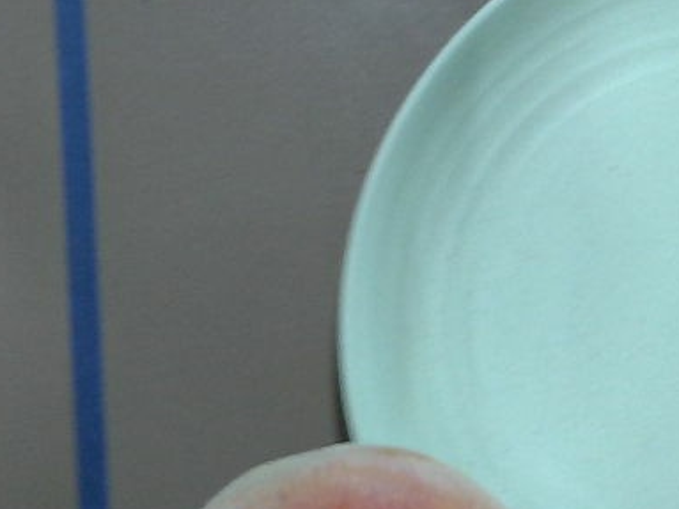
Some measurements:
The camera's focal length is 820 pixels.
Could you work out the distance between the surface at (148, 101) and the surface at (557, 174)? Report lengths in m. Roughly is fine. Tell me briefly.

It's about 0.13 metres.

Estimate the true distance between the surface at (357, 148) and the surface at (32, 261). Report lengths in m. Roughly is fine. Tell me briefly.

I'd say 0.11 metres.

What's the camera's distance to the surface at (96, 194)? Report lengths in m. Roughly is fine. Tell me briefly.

0.26 metres from the camera.

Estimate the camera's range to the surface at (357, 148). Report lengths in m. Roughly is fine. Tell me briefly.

The surface at (357, 148) sits about 0.26 metres away.

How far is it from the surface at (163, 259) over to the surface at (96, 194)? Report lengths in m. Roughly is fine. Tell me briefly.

approx 0.03 metres

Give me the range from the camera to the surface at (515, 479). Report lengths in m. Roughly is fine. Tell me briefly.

Around 0.25 metres.

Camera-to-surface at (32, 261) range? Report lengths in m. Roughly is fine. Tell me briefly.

It's roughly 0.26 metres from the lens.

